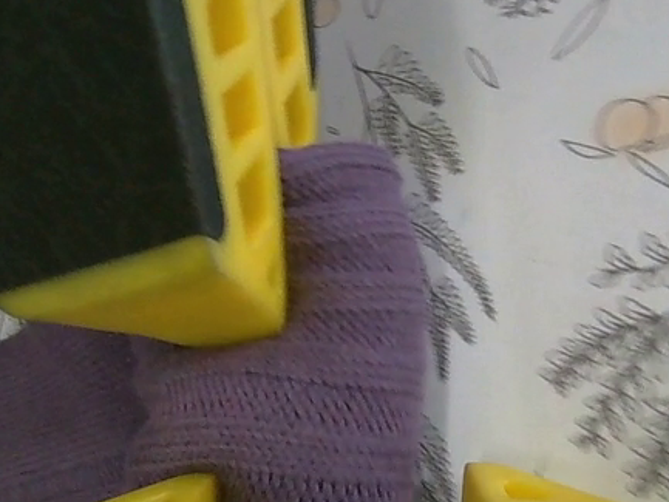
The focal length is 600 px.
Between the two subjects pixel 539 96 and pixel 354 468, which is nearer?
pixel 354 468

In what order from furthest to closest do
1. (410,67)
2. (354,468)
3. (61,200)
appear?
(410,67), (354,468), (61,200)

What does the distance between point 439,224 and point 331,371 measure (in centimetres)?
4.2

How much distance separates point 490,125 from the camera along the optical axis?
0.116 meters

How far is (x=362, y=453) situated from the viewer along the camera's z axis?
0.085 m

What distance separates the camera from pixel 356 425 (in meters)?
0.085

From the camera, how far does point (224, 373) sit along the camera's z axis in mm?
90

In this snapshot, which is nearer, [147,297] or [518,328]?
[147,297]

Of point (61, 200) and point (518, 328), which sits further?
point (518, 328)

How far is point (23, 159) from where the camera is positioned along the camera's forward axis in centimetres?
5.9

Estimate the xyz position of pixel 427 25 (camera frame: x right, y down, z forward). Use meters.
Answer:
(0.019, -0.047, 0.129)

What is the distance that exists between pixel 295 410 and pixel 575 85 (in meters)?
0.076

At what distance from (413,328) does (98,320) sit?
1.76 inches

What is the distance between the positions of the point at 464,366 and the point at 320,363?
0.103ft

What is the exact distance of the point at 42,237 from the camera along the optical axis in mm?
65

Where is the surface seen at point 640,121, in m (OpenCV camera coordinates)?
(0.052, -0.022, 0.103)

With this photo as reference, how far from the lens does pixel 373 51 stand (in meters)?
0.133

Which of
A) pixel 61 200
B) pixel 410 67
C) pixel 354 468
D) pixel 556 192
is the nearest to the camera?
pixel 61 200

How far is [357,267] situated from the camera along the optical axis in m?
0.088

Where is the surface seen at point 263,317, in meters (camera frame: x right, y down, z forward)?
(-0.010, 0.009, 0.082)

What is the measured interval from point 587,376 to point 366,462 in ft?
0.128

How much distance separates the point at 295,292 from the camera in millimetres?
89
